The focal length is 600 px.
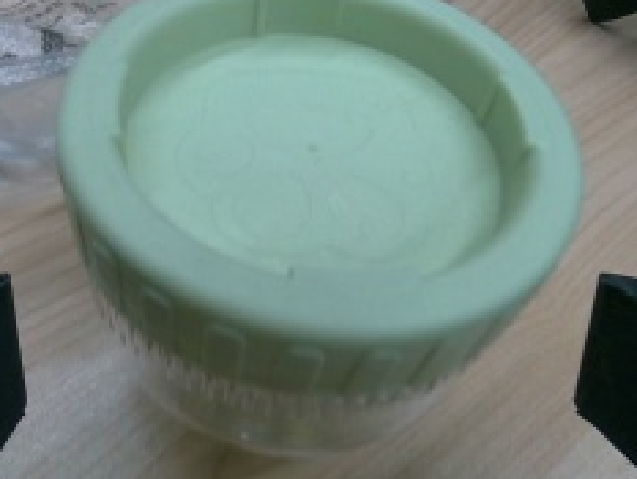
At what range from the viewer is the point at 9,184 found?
173 mm

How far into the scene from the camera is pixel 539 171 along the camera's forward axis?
0.118 metres

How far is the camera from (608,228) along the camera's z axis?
0.735ft

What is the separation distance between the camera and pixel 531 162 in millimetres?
120

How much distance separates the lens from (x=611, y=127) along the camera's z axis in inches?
10.04
